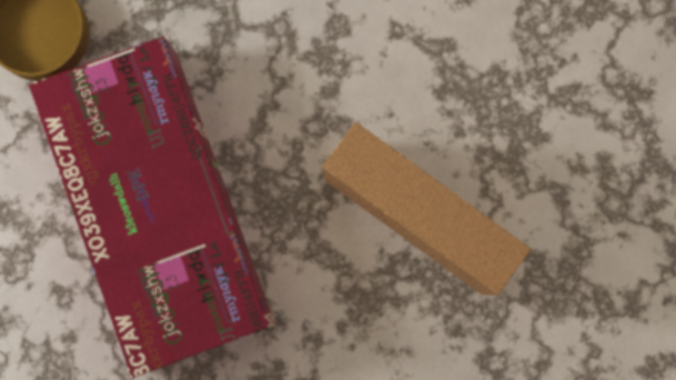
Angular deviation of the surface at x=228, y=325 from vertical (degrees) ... 90°
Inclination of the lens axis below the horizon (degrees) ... 84°
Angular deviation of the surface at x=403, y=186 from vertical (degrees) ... 90°
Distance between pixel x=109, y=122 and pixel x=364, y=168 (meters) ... 0.219 meters
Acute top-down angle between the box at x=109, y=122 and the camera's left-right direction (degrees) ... 70°
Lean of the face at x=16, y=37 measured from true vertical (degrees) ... 90°
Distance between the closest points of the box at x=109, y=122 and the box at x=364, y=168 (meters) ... 0.085 meters
